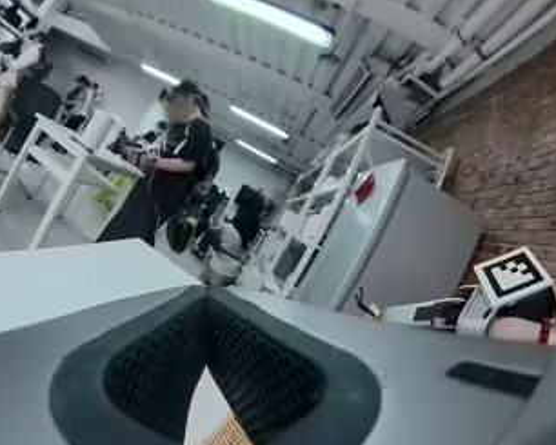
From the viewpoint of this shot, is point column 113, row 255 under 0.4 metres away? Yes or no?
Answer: no
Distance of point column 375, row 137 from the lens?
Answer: That's 1.87 metres.
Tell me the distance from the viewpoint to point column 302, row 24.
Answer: The depth is 1.89 metres.
